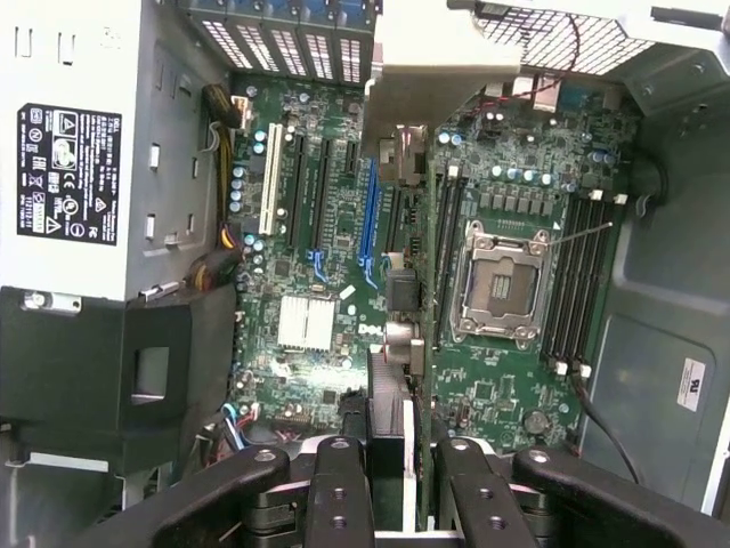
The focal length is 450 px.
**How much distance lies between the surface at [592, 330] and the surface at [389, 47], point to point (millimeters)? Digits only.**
372

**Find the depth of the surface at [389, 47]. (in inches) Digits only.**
3.0

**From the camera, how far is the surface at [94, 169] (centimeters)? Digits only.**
22.1

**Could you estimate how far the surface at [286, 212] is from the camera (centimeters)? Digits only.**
36.6

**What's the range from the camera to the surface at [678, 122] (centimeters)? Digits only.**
31.0

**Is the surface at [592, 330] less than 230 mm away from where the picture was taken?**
No

